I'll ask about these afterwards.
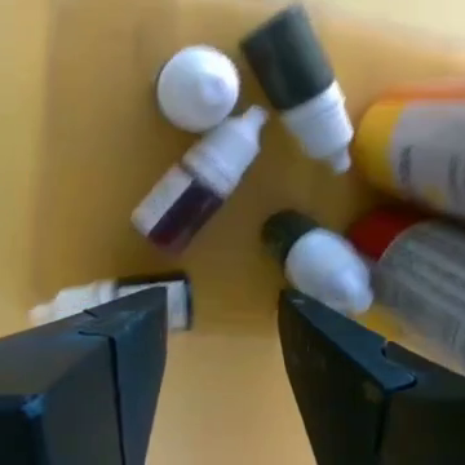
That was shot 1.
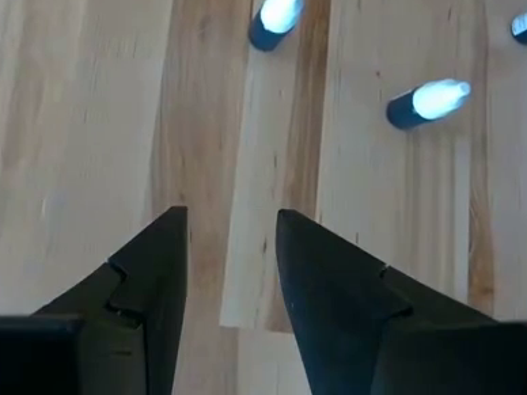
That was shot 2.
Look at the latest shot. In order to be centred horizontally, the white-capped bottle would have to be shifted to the left.
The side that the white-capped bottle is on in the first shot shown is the right.
